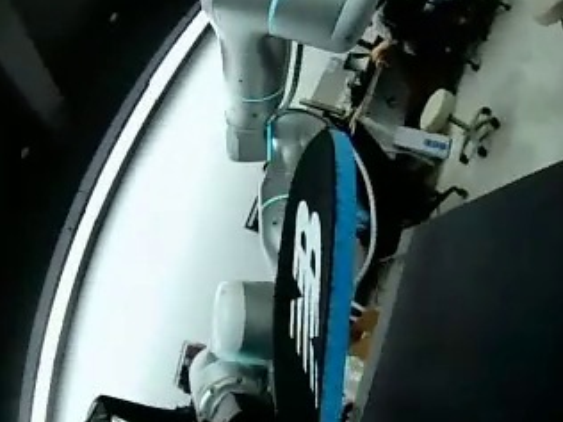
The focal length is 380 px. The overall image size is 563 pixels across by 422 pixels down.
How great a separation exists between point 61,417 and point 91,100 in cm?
279.1

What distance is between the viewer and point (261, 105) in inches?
21.54

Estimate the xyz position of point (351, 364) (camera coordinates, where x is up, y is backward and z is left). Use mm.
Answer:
(-1087, -2494, -497)

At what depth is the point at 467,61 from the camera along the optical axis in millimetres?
2947

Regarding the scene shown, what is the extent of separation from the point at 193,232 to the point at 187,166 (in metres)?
0.612

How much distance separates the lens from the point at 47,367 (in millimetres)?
2433

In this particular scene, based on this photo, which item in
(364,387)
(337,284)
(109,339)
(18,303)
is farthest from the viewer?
(109,339)

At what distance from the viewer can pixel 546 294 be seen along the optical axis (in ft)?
1.379

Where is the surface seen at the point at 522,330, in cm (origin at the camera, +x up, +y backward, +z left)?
(-15.5, -43.7, -34.4)

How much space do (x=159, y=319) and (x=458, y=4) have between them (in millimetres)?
3984

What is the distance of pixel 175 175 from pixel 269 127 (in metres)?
2.839

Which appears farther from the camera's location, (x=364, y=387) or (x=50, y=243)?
(x=50, y=243)

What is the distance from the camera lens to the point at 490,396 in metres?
0.437

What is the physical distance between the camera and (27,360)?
91.58 inches

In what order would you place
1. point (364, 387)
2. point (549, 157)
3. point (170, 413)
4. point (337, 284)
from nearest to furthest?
point (337, 284) < point (364, 387) < point (549, 157) < point (170, 413)

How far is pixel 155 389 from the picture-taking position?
2738mm

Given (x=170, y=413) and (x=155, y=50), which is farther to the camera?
(x=155, y=50)

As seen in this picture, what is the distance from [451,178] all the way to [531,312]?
2.364 m

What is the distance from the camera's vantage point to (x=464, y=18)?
10.125 feet

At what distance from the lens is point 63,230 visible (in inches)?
105.44

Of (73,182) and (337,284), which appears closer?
(337,284)

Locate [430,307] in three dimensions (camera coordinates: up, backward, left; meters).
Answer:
(-0.197, -0.735, -0.315)

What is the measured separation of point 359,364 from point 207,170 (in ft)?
6.803
